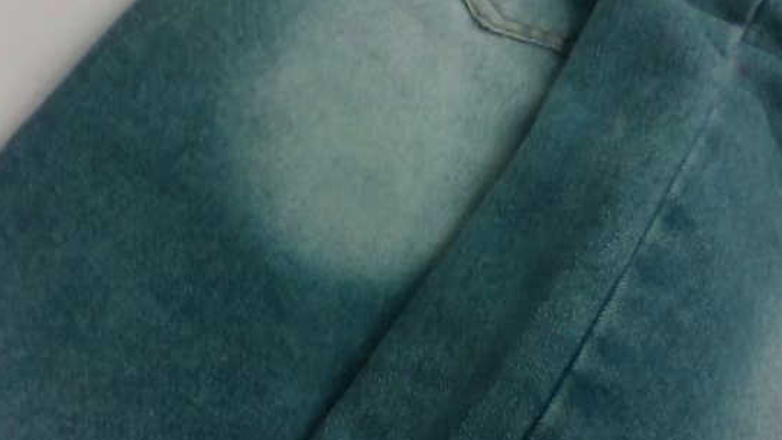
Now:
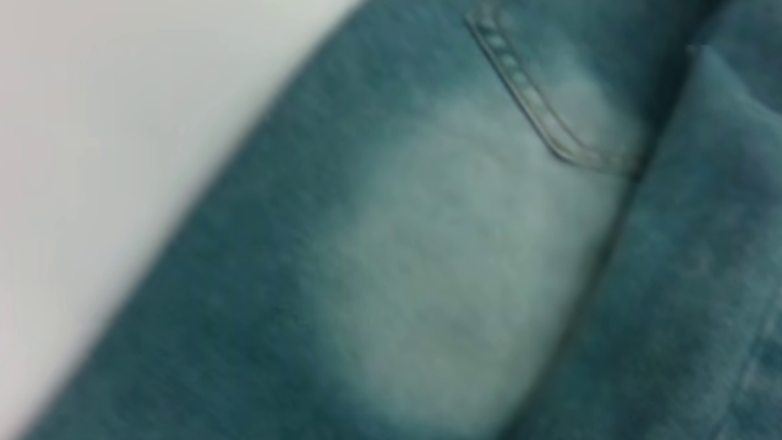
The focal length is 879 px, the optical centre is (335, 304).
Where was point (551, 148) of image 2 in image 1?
[473, 15]
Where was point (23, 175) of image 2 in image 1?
out of view
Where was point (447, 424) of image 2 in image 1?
[356, 266]
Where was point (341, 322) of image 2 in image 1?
[256, 160]
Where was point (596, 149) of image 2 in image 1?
[517, 21]
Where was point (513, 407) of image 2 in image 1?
[422, 255]
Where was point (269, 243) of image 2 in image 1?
[185, 77]
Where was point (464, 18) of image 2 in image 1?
out of view
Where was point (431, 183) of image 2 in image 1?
[354, 35]
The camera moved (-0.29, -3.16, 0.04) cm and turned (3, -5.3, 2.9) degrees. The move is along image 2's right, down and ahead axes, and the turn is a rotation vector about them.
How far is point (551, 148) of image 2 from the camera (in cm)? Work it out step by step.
Same point in image 1: (473, 15)
Lens distortion: small
With the camera's turn undone = (473, 15) rotated by (-3, 5.3, -2.9) degrees = (541, 52)
Parallax in y = 52 - 148 = -96 px
Pixels from centre = 52 - 304 = -252 px
Depth = (focal length * move down - pixels from centre * move ahead) / parallax = (879 * (-3.16) - (-252) * 0.04) / (-96) = (-2777.64 - (-10.08)) / (-96) = -2767.56 / (-96) = 28.8 cm
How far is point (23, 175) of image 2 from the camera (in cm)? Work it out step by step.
Same point in image 1: out of view, so can't triangulate
Depth: about 25.3 cm
